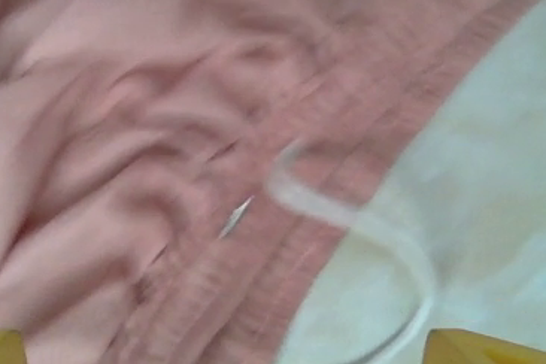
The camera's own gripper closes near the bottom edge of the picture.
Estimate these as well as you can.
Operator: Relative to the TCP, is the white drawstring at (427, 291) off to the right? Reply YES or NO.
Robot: YES
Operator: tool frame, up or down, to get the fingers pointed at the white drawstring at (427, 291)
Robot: down
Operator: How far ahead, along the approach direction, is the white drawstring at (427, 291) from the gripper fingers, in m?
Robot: 0.109
